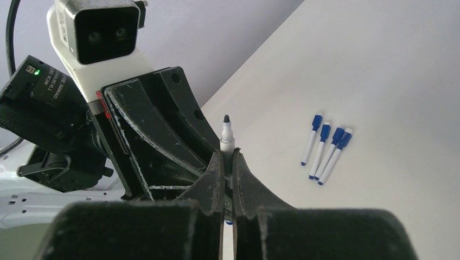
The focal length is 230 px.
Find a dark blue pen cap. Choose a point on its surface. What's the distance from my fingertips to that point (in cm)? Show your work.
Where the fingertips would meet: pixel (229, 156), depth ≈ 14.9 cm
Dark blue pen cap: pixel (326, 127), depth ≈ 44.1 cm
Ahead = object depth − fingertip depth = 44.1 − 14.9 = 29.2 cm
Right of the fingertips ≈ 18.1 cm
Down from the fingertips ≈ -2.3 cm
Distance = √(ahead² + right² + down²) = √(29.2² + 18.1² + (-2.3)²) = 34.4 cm
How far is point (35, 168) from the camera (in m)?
0.25
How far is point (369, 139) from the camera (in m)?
0.40
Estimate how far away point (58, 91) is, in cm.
19.5
